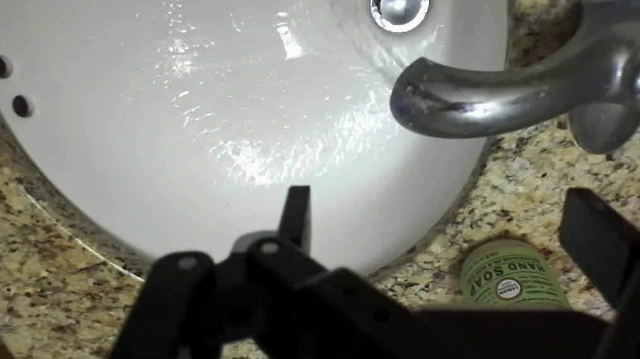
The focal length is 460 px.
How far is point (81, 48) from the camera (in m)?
0.36
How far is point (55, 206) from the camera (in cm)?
34.8
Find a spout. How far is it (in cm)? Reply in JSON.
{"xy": [452, 102], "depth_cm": 22.1}
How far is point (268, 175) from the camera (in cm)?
45.2
